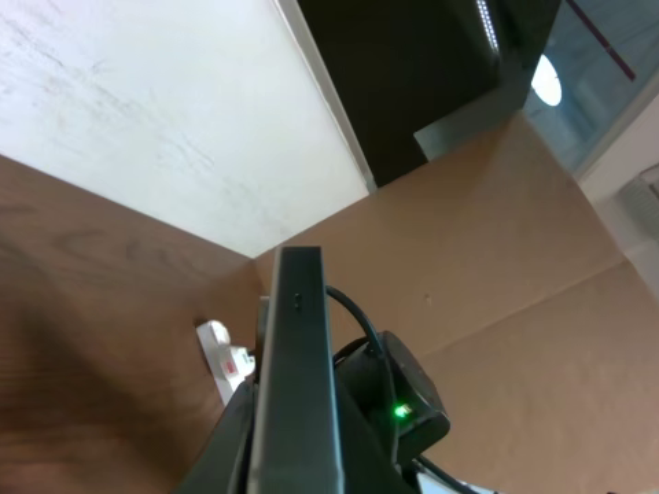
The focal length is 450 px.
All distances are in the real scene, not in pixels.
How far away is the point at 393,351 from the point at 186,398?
16.67 inches

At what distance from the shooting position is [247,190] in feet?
2.790

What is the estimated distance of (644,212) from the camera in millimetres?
3421

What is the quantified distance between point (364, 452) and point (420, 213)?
3.543ft

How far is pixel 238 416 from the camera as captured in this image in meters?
0.075

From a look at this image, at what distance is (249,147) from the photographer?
0.724 m

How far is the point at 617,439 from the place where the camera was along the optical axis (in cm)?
91.0

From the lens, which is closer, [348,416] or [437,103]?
[348,416]

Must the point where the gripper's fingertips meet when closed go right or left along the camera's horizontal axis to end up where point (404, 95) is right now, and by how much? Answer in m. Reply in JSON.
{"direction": "right", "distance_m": 0.147}

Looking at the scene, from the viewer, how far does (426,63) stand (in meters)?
0.804

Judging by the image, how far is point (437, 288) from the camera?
106.4 centimetres

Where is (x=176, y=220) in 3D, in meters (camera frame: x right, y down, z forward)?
(-0.289, -0.050, 0.826)

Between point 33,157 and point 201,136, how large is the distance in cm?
21.6

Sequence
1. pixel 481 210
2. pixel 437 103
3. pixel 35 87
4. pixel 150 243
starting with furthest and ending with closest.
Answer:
pixel 481 210
pixel 437 103
pixel 150 243
pixel 35 87

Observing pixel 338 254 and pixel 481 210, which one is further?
pixel 338 254

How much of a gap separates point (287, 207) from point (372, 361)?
77.3 cm

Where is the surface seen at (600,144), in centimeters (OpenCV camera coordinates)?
(161.7, -61.2, 273.5)

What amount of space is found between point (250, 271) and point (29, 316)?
2.437 feet

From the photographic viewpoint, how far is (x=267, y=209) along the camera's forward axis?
0.967 m

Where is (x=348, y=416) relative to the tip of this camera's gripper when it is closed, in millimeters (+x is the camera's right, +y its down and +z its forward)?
(9, -5, -19)

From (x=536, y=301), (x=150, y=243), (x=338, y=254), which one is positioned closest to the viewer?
(x=150, y=243)

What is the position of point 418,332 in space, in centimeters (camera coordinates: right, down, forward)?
(20.5, 20.0, 105.3)

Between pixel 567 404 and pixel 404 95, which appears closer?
pixel 404 95

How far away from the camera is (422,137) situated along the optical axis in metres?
1.021

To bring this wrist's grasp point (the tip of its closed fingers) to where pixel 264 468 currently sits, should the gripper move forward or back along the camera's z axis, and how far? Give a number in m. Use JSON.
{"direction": "back", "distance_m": 0.032}

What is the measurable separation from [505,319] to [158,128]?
0.820 m

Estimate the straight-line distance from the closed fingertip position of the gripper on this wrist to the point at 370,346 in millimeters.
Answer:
184
